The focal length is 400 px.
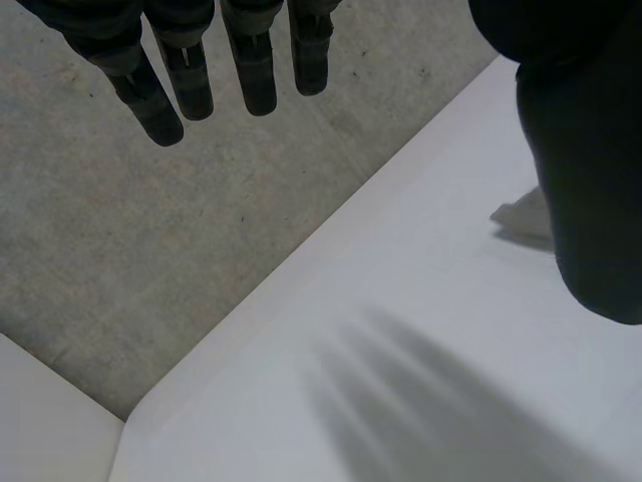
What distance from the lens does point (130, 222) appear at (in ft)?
1.944

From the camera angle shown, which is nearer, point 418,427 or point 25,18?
point 418,427

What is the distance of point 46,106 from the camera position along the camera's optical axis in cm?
54.0

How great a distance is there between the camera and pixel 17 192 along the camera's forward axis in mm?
543

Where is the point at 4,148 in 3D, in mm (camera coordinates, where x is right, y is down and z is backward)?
(-432, -131, -531)

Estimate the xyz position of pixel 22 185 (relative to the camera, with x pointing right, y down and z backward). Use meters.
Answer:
(-0.417, -0.082, -0.543)

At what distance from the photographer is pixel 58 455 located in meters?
0.465

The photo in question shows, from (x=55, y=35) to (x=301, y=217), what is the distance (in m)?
0.430

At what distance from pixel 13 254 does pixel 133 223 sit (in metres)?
0.164

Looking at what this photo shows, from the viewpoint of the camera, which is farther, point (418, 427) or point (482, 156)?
point (482, 156)

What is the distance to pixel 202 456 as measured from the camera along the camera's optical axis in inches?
15.30

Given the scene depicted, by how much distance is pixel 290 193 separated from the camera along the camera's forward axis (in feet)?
2.177

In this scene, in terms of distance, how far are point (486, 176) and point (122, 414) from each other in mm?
639

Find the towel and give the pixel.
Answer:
(528, 212)

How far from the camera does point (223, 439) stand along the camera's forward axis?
38.6 cm

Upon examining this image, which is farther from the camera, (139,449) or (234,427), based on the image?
(139,449)

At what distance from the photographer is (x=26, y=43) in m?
0.523

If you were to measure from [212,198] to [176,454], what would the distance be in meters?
0.362
